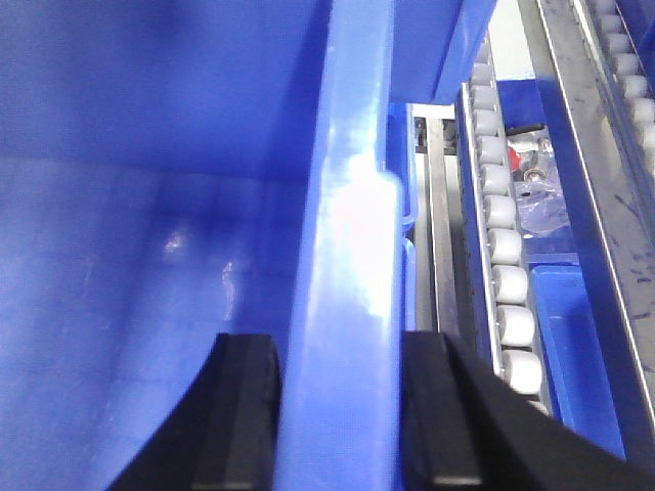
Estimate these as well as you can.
Of the smaller blue crate located at (573,327) and the surface at (54,223), the camera is closer to the surface at (54,223).
The image puts the surface at (312,292) at a depth of 4 in.
Measured from the camera, the surface at (645,134) is 18 in away.
The camera depth at the surface at (262,299) is 11 in.
The depth of the surface at (447,381) is 4 in.
